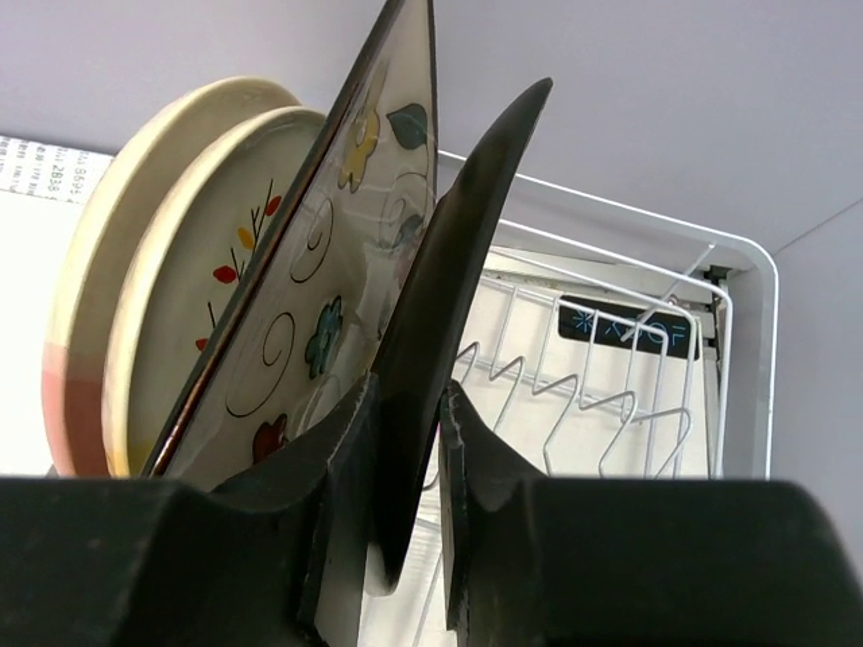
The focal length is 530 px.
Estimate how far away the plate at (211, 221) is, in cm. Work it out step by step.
Actual size ≈ 12.1 cm
Opposite edges: (102, 427), (270, 110)
Size in pixels = √((270 - 102)² + (427 - 110)²) = 359 px
Distance from the camera = focal length × actual size / size in pixels = 530 × 12.1 / 359 = 17.9 cm
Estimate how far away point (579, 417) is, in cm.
36.5
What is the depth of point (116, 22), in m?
0.276
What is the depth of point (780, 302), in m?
0.388
